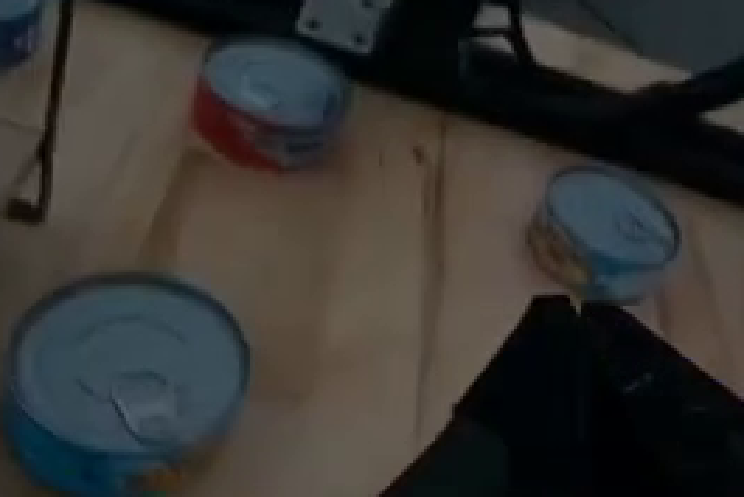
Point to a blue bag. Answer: I can't spot any blue bag.
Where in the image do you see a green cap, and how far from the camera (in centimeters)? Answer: I can't tell, because I don't see any green cap.
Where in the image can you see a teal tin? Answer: column 124, row 388
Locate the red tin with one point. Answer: column 273, row 102
